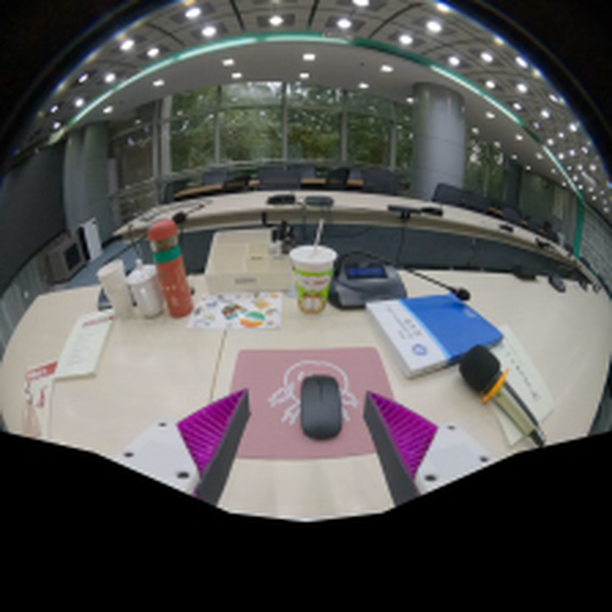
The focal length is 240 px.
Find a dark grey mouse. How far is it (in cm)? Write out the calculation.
Location: (321, 402)
Endpoints: (301, 407), (340, 407)
Size in pixels = 340 - 301 = 39 px
True size ≈ 5.3 cm
Distance from the camera = focal length × true size / size in pixels = 240 × 5.3 / 39 = 32.6 cm
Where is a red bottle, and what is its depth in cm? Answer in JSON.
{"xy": [162, 233], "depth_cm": 39.9}
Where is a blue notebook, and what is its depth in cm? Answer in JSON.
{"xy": [433, 331], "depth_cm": 43.8}
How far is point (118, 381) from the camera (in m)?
0.333
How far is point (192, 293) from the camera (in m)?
0.596
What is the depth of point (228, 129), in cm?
377.7
